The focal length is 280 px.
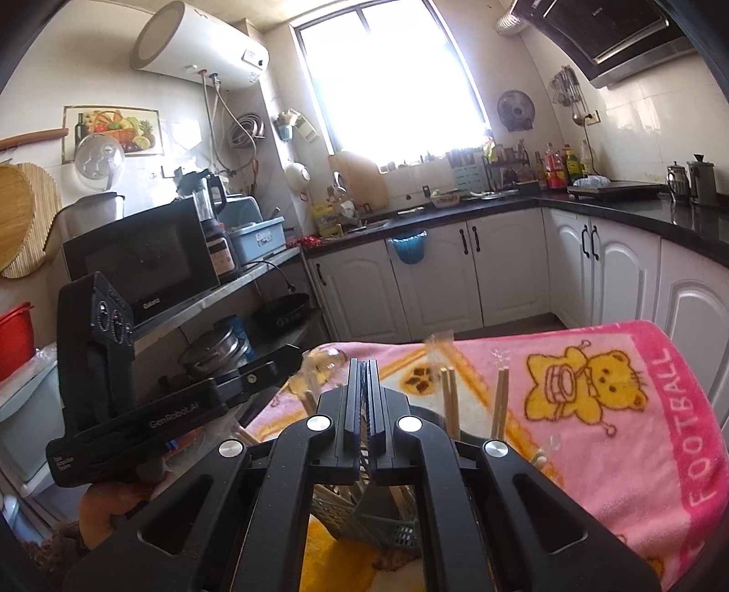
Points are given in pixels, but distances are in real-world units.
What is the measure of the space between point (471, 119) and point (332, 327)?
1.691m

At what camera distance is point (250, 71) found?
1.200 m

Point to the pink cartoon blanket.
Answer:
[638,410]

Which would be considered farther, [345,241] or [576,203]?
[345,241]

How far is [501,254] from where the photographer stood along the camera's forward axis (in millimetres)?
1249

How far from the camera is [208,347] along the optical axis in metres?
0.791

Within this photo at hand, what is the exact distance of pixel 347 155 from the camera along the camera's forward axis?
172.5 cm

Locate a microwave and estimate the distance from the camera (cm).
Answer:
[136,260], 49.8 cm

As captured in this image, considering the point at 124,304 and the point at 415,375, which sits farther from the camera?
the point at 415,375

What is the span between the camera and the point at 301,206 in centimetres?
173.2

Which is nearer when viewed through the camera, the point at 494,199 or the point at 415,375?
the point at 415,375

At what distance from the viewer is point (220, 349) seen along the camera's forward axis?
2.575 feet

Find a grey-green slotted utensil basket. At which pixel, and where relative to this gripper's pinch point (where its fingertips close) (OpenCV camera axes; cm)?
[378, 514], offset (1.2, 13.3, 4.3)

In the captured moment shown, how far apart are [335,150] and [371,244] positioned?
958mm

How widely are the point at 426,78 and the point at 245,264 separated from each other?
1.773 meters

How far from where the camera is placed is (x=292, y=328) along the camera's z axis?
1303mm

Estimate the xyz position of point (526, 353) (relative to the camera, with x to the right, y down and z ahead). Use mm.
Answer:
(295, 97, 434)

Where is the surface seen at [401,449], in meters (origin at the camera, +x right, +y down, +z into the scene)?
(0.012, 0.045, 0.074)

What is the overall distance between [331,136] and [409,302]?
1.343 metres

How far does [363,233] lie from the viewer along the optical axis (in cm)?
136.6
